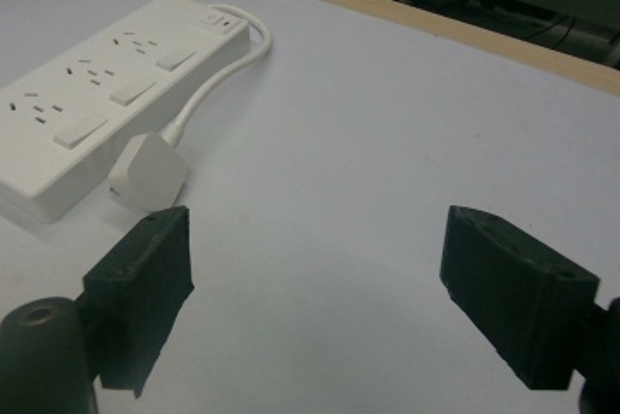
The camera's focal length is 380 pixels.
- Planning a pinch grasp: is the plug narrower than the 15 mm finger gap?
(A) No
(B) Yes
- A
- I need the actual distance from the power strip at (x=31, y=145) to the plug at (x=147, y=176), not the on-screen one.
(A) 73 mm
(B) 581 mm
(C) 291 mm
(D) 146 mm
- A
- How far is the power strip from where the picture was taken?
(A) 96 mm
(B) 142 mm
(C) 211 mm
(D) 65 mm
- C
